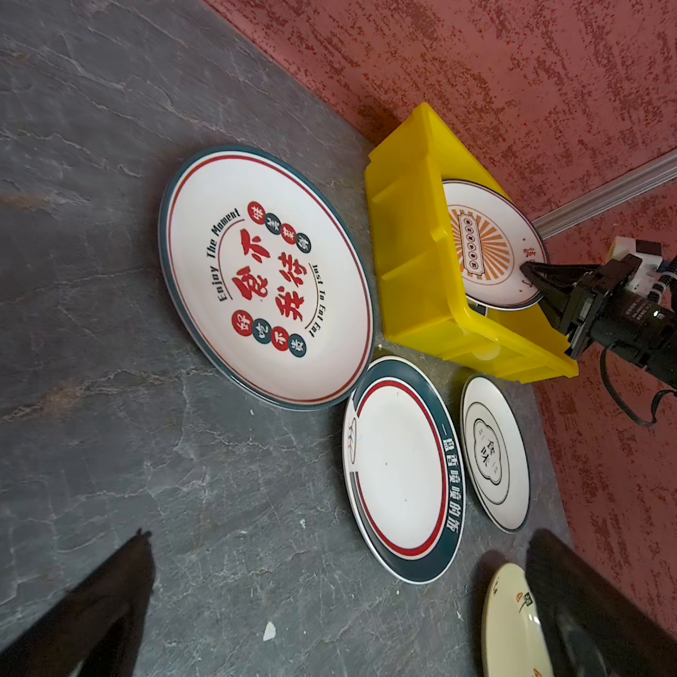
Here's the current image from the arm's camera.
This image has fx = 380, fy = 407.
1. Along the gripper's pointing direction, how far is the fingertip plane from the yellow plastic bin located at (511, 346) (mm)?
Something like 302 mm.
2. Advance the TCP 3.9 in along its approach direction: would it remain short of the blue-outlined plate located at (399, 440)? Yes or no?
yes
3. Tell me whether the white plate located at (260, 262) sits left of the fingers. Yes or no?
yes
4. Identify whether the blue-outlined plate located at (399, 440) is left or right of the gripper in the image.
I'd say right.
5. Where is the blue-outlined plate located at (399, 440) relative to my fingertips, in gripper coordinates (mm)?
You'd move 59 mm right, 158 mm down and 221 mm forward.
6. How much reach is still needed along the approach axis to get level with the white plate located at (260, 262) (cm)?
Approx. 23.4 cm.
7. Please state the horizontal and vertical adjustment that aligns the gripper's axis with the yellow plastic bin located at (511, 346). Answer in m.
To line the gripper up with the yellow plastic bin located at (511, 346) in its own frame, it should move 0.190 m right and 0.107 m down.
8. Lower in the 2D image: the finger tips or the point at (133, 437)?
The finger tips are lower in the 2D image.
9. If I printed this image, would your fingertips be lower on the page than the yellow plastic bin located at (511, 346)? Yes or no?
Yes.
